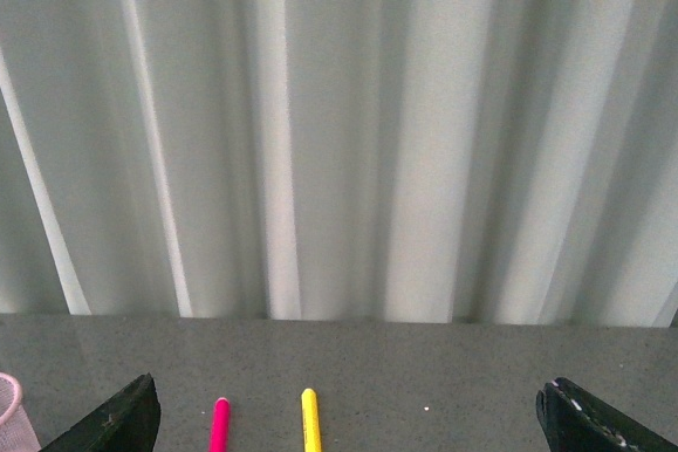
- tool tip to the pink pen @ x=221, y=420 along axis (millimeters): 264
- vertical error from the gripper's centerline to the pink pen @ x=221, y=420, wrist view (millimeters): down 284
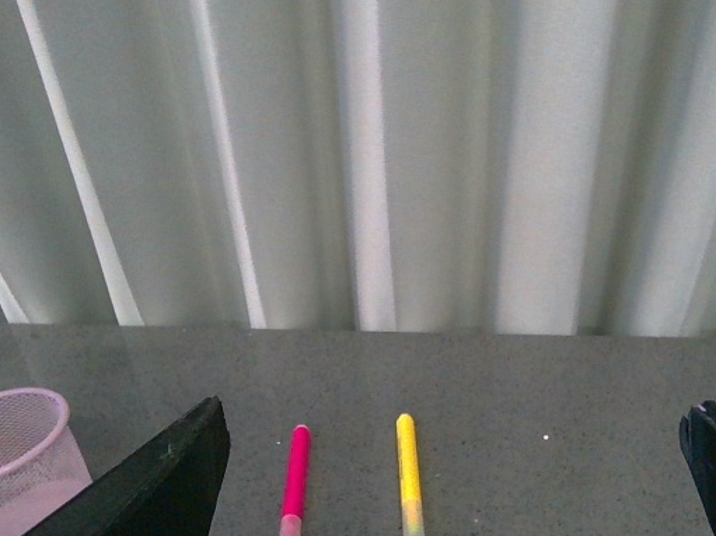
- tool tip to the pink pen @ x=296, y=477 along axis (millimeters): 236
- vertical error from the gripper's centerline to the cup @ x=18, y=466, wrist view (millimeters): down 188
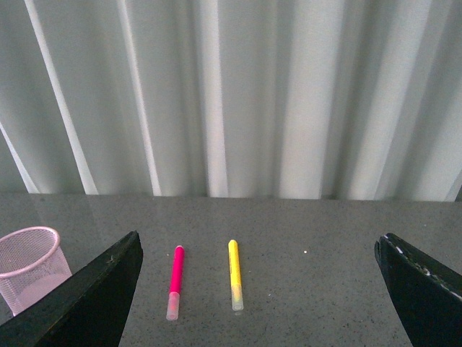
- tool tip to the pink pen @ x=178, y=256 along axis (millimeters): 270
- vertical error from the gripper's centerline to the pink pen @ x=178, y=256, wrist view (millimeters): down 284
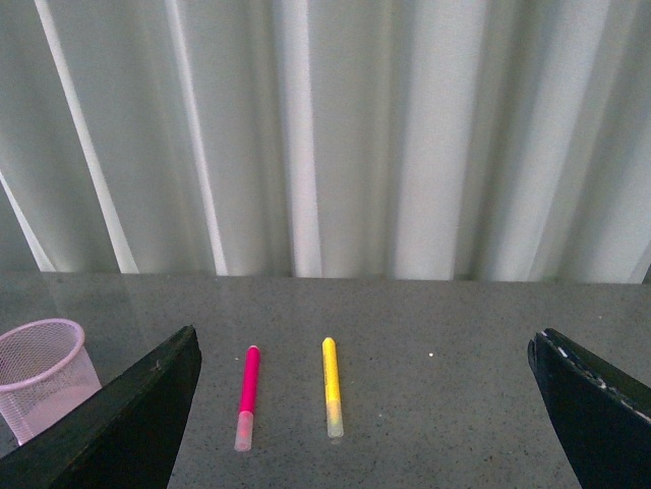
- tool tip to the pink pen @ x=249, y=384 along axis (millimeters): 236
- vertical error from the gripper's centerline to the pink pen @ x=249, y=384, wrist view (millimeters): down 283
